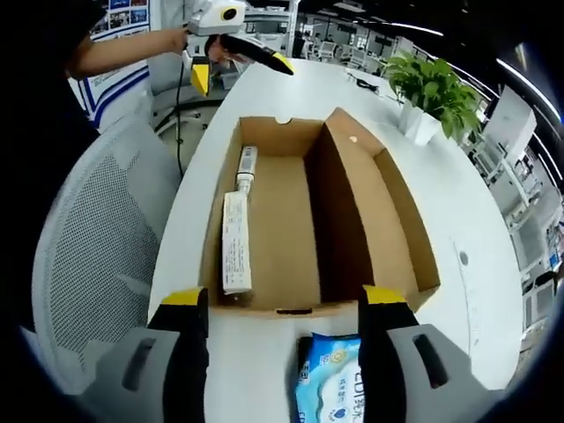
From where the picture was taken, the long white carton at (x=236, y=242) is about 186 millimeters away.
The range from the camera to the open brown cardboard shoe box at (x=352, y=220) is 200 millimeters.
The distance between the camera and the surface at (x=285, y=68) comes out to 236 millimeters.
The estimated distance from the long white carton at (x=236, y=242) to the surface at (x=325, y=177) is 174 millimeters.
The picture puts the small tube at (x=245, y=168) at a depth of 294 millimeters.
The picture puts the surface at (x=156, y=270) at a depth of 214 millimeters.
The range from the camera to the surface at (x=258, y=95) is 565 millimeters.
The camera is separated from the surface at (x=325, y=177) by 286 millimeters.
